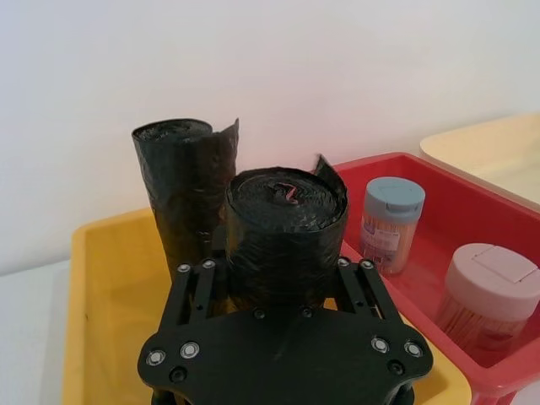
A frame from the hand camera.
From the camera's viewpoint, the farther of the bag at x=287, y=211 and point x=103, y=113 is point x=103, y=113.
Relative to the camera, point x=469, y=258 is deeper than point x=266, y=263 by 97 millimetres.
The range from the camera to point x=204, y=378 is 91 millimetres.
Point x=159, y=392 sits 91 millimetres from the camera.
